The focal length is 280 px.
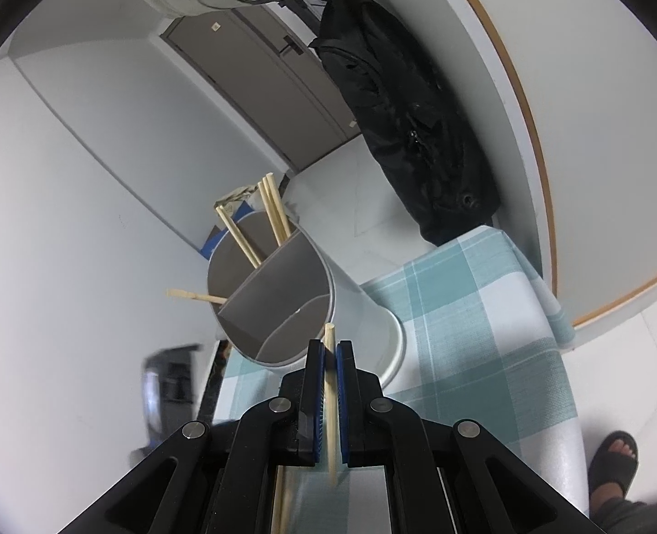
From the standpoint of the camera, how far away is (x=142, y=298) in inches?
41.07

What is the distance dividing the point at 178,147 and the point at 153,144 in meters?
0.193

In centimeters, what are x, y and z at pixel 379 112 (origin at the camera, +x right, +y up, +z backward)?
(6.2, 18.9, -30.3)

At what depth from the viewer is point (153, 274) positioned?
1133 mm

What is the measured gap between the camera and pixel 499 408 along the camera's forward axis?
0.162 metres

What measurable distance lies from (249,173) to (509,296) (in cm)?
218.7

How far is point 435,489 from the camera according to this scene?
0.137 ft

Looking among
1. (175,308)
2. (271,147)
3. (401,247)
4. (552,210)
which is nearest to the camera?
(552,210)

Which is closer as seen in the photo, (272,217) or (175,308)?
(272,217)

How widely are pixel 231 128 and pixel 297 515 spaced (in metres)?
2.554

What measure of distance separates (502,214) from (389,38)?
345 mm

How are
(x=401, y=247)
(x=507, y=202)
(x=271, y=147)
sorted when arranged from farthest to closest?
(x=271, y=147) → (x=401, y=247) → (x=507, y=202)

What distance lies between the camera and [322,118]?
2193mm

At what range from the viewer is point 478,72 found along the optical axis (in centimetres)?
16.6

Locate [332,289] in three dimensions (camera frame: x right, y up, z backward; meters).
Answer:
(0.003, -0.016, -0.207)

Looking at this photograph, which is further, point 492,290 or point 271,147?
point 271,147

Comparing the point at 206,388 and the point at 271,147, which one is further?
the point at 271,147

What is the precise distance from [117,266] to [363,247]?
3.589 feet

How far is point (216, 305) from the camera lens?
242mm

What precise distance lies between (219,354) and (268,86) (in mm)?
2108

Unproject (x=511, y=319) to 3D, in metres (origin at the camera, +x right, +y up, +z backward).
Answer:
(0.156, -0.044, -0.200)

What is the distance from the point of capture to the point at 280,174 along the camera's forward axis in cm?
250.8

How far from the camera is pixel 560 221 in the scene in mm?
222
